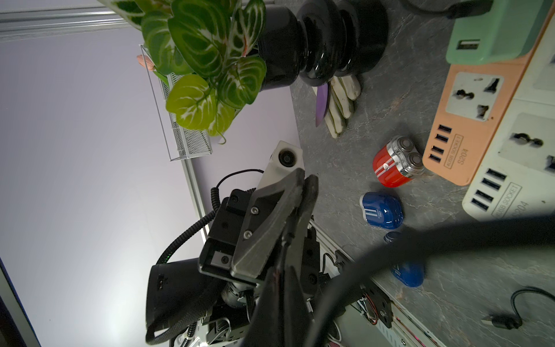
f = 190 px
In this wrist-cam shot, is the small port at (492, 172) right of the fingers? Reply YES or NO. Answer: YES
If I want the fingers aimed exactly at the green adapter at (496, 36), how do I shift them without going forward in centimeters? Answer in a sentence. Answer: Aligning the claw with the green adapter at (496, 36) in the tool frame takes 12.9 centimetres to the right and 10.2 centimetres up.
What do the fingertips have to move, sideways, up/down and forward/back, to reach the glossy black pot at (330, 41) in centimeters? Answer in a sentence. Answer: From the current fingertip position, the glossy black pot at (330, 41) is reached by moving 6.2 centimetres to the right, 11.2 centimetres up and 21.9 centimetres forward.
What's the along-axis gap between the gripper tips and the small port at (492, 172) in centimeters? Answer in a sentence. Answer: Only counting the approach direction, the small port at (492, 172) is forward of the fingertip plane by 8.7 centimetres.
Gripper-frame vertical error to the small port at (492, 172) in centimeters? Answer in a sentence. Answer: Viewed through the wrist-mounted camera, the small port at (492, 172) is displaced vertically from the gripper's boresight by 1.0 centimetres up.
